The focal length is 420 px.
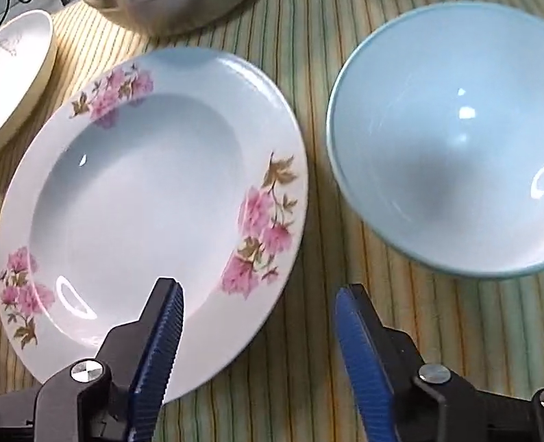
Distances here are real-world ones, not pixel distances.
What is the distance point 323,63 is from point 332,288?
0.124 m

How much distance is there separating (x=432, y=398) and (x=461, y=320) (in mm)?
102

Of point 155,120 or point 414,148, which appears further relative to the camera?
point 155,120

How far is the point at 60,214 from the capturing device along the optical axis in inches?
9.49

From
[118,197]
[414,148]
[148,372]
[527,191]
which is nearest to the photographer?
[148,372]

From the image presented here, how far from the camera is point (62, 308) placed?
215 millimetres

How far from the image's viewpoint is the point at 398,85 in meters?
0.161

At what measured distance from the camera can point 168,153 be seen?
0.235 metres

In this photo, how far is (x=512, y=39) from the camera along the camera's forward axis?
0.143 m

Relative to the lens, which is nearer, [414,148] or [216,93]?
[414,148]

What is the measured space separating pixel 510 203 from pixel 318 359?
0.344 ft

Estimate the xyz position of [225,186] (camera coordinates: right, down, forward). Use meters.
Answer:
(-0.023, -0.017, 0.208)

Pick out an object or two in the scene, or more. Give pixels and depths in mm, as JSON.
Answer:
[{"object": "pale green bowl", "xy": [470, 134], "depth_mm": 176}]

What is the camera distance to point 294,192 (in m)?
0.177

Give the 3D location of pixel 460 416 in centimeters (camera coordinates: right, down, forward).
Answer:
(3.4, 3.6, 6.6)

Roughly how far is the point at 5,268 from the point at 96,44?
19.8 centimetres

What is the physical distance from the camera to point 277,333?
18.4 centimetres

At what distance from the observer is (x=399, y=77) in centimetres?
16.0
